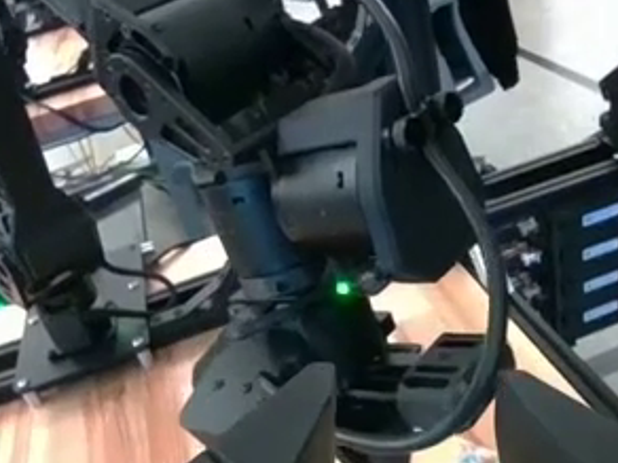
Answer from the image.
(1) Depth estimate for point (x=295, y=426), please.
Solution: 8.2 centimetres
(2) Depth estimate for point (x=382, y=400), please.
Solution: 30.2 centimetres
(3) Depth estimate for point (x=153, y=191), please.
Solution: 254.5 centimetres
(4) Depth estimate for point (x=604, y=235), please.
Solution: 71.1 centimetres
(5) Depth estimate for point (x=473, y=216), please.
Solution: 26.4 centimetres
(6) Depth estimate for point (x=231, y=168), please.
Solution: 27.7 centimetres
